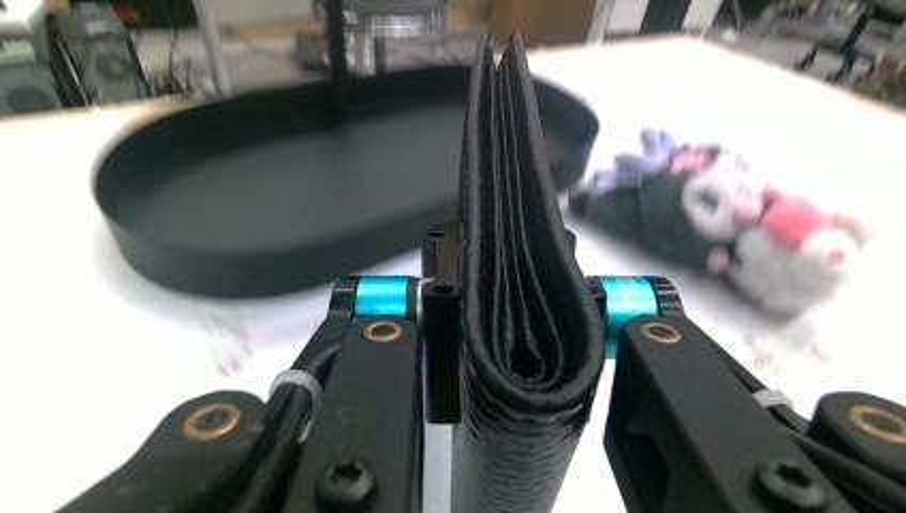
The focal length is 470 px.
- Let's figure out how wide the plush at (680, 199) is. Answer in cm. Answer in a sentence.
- My estimate is 5.8 cm.
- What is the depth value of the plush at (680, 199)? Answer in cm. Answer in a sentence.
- It's about 22.6 cm away.
